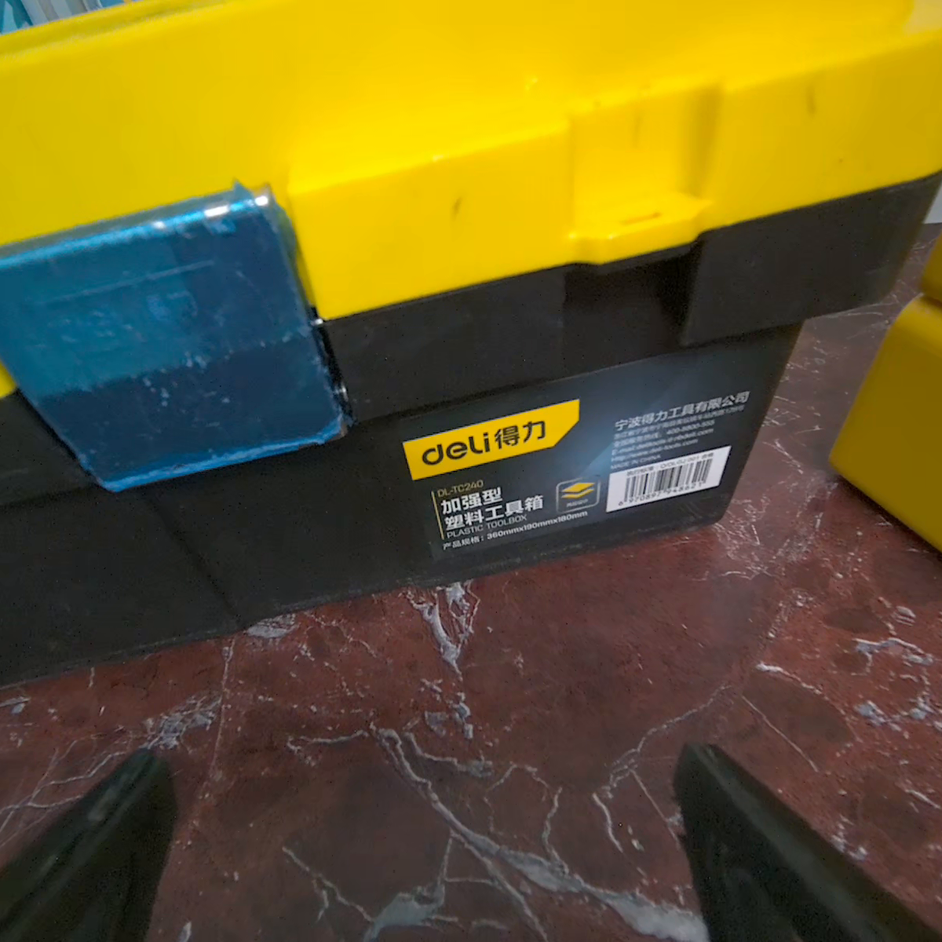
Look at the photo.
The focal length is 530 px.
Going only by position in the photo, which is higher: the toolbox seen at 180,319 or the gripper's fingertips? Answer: the toolbox seen at 180,319
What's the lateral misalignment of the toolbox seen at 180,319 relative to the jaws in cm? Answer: left: 5.0 cm
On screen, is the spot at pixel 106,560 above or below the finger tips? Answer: above
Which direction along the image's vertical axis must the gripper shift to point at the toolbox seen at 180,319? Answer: up
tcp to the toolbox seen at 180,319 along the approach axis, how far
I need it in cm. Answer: ~4.7 cm
